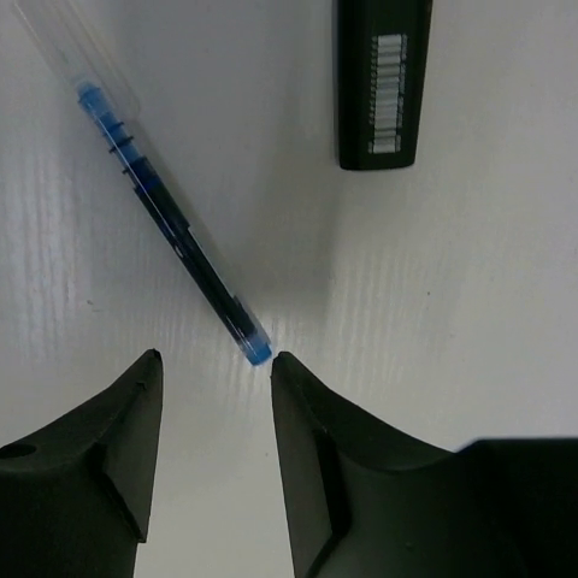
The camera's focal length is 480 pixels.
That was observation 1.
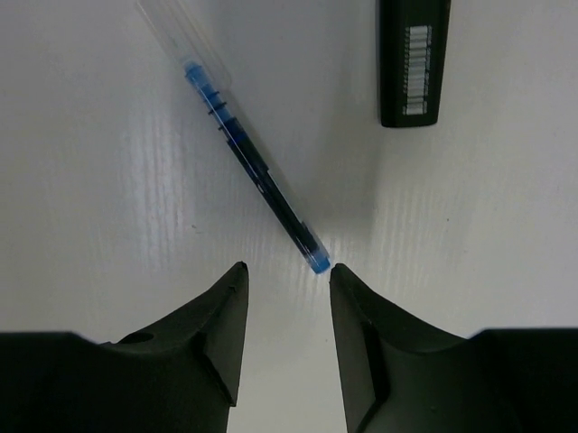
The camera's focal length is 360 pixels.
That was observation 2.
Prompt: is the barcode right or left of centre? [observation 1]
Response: right

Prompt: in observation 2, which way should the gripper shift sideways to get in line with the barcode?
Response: right

